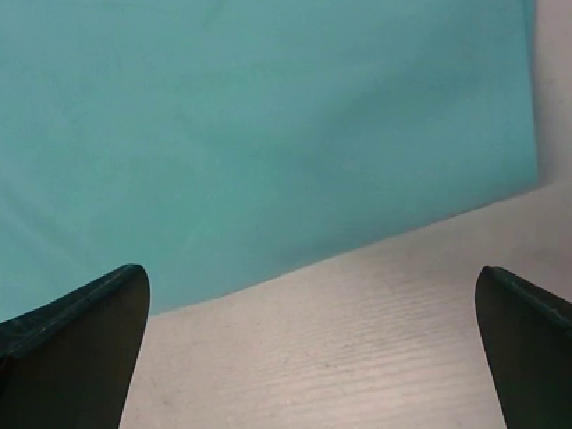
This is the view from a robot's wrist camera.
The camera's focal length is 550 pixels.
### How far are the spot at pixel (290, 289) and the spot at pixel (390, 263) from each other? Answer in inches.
2

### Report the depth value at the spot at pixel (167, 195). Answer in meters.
0.26

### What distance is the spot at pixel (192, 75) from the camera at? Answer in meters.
0.25

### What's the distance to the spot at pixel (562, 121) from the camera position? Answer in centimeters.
20

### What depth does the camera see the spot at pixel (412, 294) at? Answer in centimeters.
22

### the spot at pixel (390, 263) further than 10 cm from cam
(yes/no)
Yes.

